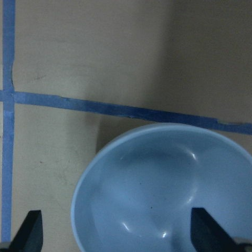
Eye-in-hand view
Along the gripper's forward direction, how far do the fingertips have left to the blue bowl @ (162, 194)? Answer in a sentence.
The forward offset of the blue bowl @ (162, 194) from the gripper's fingertips along the approach axis is 5.1 cm.
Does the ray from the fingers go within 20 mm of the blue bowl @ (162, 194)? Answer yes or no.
No
